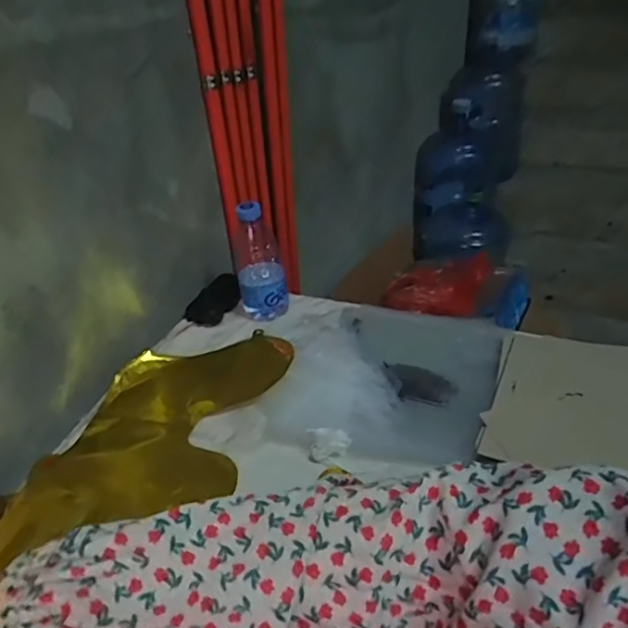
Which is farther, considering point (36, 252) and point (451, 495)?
point (36, 252)

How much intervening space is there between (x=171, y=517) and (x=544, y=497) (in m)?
0.18

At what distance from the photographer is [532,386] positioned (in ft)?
1.94

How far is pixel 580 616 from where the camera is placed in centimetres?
23.1

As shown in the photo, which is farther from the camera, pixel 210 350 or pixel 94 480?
pixel 210 350

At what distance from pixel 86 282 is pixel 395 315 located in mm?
382

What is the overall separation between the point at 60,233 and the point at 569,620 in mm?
552

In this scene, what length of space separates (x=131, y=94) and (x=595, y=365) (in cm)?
59.5

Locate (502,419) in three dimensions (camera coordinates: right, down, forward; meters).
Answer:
(0.190, 0.106, 0.575)

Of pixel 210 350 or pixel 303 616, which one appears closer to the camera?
pixel 303 616

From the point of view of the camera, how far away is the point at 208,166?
2.651 feet

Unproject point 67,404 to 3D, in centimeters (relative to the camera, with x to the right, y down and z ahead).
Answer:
(-27.1, 9.9, 62.5)

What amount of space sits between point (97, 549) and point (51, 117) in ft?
1.46

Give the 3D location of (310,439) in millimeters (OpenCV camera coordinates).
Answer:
(-3, 129, 588)

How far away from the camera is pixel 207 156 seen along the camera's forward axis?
799 mm

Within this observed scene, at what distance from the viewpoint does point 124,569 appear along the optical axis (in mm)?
275

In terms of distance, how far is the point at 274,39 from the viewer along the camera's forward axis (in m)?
0.87

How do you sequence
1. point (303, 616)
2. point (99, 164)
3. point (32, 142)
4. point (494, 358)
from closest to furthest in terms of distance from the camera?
point (303, 616) < point (32, 142) < point (99, 164) < point (494, 358)

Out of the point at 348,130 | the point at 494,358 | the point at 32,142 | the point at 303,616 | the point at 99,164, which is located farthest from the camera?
the point at 348,130

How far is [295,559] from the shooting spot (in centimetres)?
27.3

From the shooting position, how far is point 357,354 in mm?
659

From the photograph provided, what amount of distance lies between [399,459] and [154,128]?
18.95 inches

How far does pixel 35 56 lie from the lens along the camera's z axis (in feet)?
1.74
